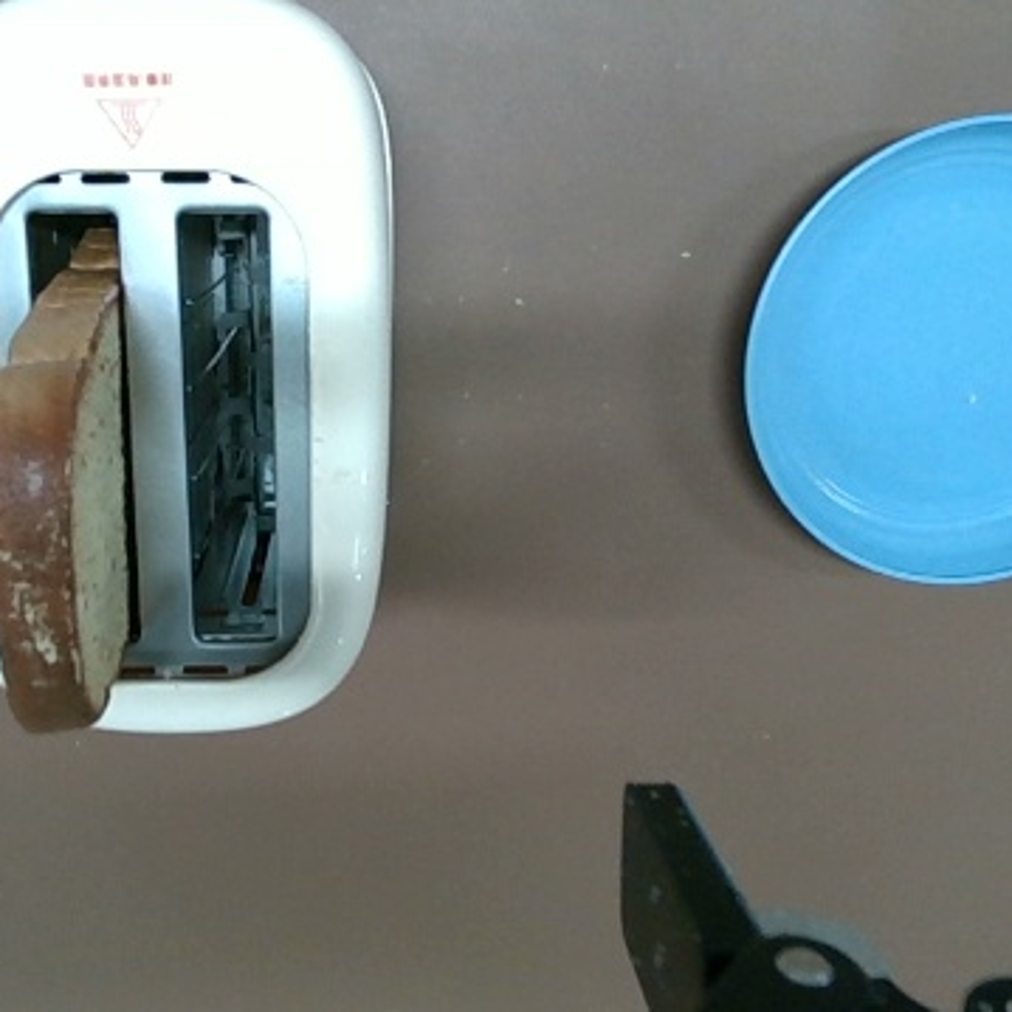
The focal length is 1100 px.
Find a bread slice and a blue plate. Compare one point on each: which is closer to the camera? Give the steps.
Bread slice: at (54, 463), depth ≈ 24.1 cm
Blue plate: at (988, 345), depth ≈ 46.7 cm
Compare the depths: 24.1 < 46.7
Answer: bread slice
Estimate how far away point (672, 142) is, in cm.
45.3
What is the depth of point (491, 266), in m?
0.464
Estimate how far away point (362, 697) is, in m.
0.511
